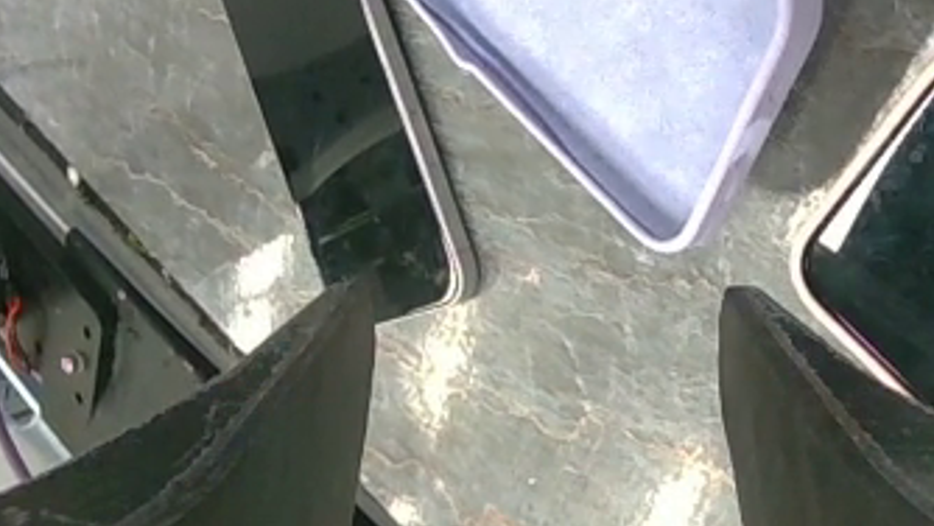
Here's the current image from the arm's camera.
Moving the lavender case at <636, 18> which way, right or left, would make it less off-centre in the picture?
left
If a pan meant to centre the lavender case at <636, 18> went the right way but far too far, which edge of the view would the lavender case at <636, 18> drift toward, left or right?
left
